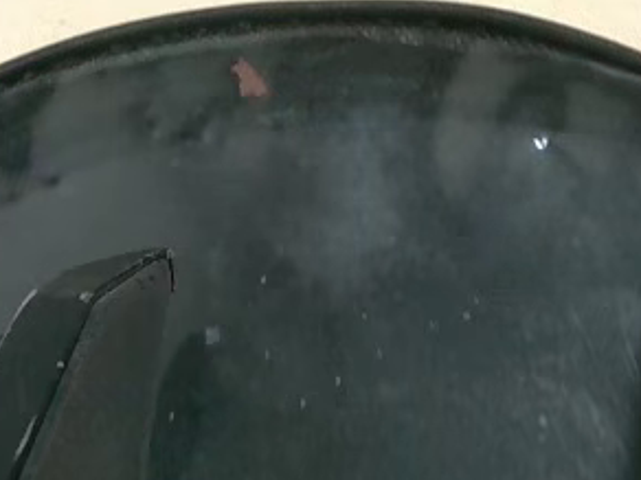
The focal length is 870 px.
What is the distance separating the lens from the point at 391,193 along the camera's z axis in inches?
4.57

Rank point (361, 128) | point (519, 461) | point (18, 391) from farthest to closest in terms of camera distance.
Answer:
1. point (361, 128)
2. point (519, 461)
3. point (18, 391)

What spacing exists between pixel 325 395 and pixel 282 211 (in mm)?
27

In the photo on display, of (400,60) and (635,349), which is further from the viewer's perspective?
(400,60)

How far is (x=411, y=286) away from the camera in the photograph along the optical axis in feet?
0.356

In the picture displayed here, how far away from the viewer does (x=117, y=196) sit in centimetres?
12.4

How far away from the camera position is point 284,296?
4.35 inches

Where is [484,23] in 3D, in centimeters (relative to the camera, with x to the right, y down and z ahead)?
(2.4, -3.2, 12.4)

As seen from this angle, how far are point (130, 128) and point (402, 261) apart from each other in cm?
4.6

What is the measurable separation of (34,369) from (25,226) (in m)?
0.057

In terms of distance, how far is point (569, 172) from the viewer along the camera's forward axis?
0.370 feet

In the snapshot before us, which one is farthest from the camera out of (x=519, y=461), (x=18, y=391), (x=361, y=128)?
(x=361, y=128)

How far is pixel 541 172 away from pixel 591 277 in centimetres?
1.6

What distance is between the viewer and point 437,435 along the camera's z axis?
99mm

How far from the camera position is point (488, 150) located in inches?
4.58

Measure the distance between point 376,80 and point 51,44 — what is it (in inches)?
2.36

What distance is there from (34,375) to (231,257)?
4.7cm

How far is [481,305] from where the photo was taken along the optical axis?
0.348ft

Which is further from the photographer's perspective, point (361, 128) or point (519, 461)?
point (361, 128)

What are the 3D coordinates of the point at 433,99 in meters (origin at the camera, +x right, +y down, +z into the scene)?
(0.016, -0.020, 0.121)

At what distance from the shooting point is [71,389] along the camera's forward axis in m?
0.070

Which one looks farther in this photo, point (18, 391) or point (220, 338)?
point (220, 338)

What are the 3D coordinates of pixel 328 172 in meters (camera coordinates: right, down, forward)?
(0.001, -0.009, 0.119)
